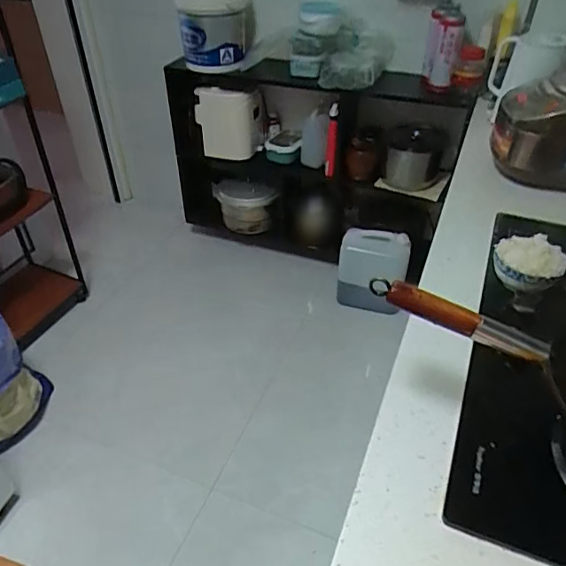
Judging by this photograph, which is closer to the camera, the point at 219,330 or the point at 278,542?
the point at 278,542

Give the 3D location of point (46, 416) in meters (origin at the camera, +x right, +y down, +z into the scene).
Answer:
(-0.800, 0.453, 1.660)

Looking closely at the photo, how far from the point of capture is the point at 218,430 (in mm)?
1693

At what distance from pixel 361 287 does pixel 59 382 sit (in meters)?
1.218

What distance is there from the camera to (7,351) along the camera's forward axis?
1.409 m

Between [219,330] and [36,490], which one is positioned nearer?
[36,490]

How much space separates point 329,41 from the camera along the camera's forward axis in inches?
70.27

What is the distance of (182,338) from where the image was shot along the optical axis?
1991 mm

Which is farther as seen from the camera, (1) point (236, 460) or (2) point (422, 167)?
(2) point (422, 167)

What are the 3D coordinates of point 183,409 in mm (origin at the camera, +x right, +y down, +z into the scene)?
(-356, 455, 1774)

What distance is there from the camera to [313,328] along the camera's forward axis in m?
2.050

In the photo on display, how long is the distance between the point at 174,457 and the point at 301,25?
1.475 meters

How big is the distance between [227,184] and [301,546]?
1.439m

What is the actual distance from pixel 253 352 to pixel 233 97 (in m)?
0.977

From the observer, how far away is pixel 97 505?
1487mm

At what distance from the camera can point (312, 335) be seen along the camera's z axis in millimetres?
2031

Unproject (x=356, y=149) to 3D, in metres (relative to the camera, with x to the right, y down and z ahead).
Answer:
(0.293, -0.534, 2.025)

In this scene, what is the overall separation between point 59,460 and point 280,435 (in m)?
0.716

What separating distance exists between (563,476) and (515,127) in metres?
0.791

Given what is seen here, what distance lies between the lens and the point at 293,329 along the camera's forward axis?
79.88 inches

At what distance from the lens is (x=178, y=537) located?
1.431 meters

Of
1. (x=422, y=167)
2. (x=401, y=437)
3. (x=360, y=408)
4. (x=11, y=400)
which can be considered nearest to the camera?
(x=401, y=437)

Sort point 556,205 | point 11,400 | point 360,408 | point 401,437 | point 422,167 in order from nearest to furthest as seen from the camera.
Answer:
point 401,437
point 556,205
point 11,400
point 360,408
point 422,167
